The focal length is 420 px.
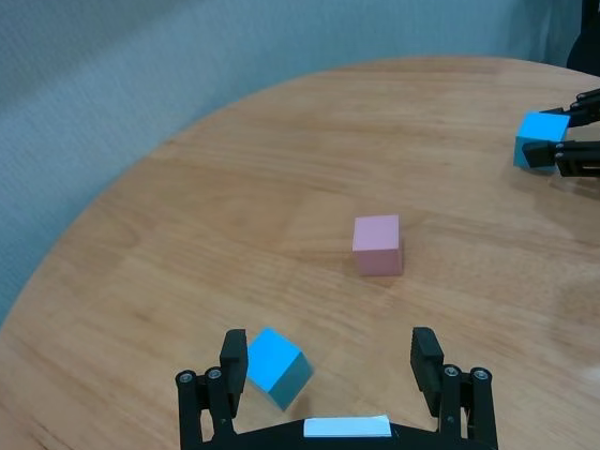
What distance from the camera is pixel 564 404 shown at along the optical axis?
213 millimetres

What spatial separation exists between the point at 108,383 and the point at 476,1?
3.156 ft

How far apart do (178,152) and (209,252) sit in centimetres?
17.7

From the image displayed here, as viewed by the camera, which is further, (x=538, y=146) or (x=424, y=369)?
(x=538, y=146)

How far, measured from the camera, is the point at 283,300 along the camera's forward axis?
30.5cm

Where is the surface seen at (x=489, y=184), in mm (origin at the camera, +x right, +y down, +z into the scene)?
(147, -31, 325)

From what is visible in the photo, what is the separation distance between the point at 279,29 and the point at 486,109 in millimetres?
314

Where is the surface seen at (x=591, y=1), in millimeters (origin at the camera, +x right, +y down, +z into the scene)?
(704, -538, 1001)

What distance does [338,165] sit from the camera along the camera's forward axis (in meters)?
0.392

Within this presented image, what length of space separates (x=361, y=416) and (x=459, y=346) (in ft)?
0.231

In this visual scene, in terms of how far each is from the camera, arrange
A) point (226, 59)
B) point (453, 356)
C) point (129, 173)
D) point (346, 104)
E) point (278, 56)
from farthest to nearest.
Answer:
point (278, 56) > point (226, 59) > point (129, 173) > point (346, 104) > point (453, 356)

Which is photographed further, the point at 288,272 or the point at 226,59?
the point at 226,59

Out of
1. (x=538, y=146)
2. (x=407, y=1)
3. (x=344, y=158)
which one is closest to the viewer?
(x=538, y=146)

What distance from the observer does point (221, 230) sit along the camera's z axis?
37.6 centimetres

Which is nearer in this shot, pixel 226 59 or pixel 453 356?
pixel 453 356

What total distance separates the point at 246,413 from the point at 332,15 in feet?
1.863

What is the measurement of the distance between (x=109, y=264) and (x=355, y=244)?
0.238 meters

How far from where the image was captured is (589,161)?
0.268 metres

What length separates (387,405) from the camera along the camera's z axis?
0.775 feet

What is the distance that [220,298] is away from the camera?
323 millimetres

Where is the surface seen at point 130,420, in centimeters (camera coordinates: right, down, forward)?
(-11.1, 12.8, 27.3)

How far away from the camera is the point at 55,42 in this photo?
1.311 ft

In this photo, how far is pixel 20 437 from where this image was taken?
287mm
